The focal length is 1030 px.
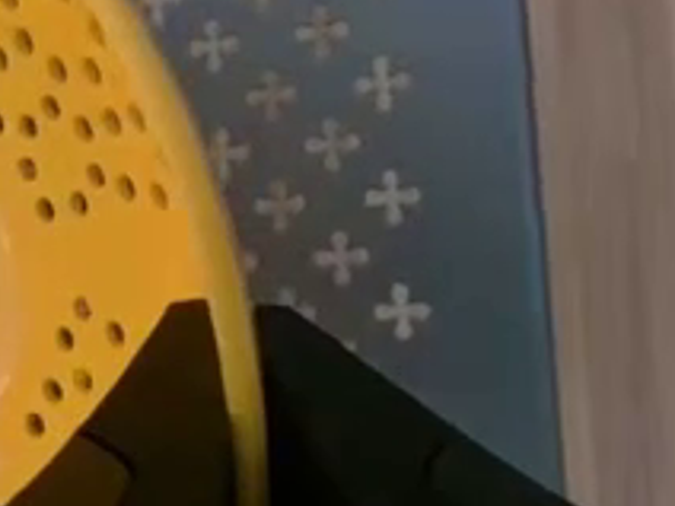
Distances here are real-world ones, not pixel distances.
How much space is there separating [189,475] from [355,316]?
7.8 cm

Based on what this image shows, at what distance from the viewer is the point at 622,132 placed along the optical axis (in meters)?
0.286

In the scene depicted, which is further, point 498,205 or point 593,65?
point 593,65

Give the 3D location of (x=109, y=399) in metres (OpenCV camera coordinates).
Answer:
(-0.018, 0.012, 0.080)

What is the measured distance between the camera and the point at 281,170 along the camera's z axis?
145mm

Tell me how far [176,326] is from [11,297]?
0.056m

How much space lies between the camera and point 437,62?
0.464ft

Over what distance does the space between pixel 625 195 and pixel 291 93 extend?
0.164 metres

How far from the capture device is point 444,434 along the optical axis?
0.257ft

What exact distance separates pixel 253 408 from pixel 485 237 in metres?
0.067

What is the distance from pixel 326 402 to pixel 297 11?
2.95 inches

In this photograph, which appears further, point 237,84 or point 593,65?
point 593,65

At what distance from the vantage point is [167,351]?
91mm

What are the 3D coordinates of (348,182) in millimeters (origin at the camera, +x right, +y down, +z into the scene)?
(1, -10, 144)

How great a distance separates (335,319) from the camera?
0.146 meters

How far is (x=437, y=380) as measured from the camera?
0.146 metres

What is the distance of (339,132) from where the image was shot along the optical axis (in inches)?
5.66

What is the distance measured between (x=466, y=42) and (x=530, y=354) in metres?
0.042

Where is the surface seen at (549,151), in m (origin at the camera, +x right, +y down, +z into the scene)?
(0.055, -0.028, 0.289)

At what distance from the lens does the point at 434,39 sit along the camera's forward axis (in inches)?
5.56
